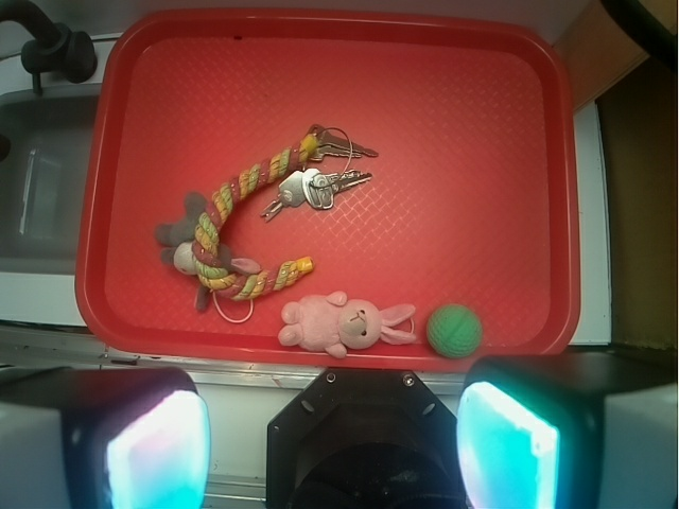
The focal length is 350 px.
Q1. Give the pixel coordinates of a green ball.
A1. 453,329

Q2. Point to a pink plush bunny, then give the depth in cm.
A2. 341,320, 26.6 centimetres

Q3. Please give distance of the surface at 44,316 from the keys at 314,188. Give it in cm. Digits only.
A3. 26.7

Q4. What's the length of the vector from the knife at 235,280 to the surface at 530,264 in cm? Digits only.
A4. Not in frame

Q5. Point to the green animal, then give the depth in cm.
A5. Green animal not visible

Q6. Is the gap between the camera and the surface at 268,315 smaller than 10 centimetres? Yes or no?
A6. No

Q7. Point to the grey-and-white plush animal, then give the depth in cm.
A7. 175,231, 26.6 centimetres

